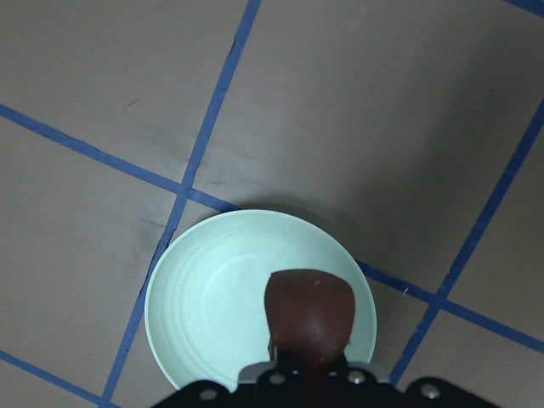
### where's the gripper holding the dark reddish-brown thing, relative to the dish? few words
Above the dish

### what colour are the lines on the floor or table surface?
Blue

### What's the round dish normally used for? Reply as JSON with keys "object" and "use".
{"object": "round dish", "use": "holding or serving food"}

### distance camera the spot at 308,315
Roughly is fine. Spell it out.
twelve centimetres

